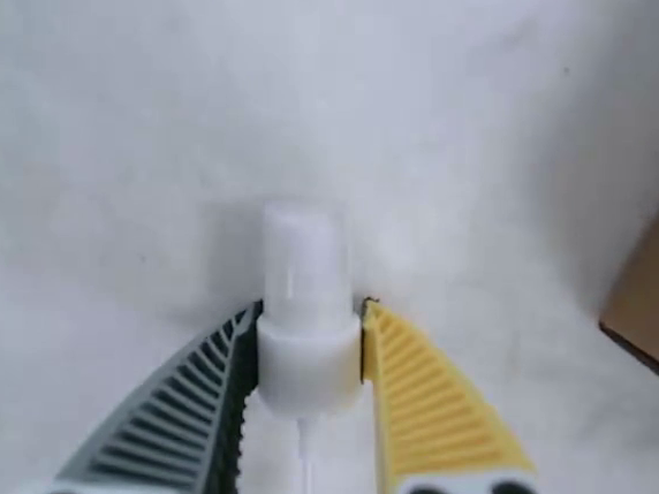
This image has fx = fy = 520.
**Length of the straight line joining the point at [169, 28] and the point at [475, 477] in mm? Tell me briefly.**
Around 101 mm, point to point.

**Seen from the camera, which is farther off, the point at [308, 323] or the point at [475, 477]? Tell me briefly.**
The point at [308, 323].

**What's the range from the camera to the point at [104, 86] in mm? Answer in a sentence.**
It's about 110 mm away.

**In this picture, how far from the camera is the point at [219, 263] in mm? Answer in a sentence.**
I'd estimate 125 mm.

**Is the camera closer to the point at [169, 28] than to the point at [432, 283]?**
yes

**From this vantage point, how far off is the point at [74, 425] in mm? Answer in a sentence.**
The camera is 136 mm from the point at [74, 425].

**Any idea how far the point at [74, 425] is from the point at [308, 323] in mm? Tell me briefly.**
Looks like 75 mm.

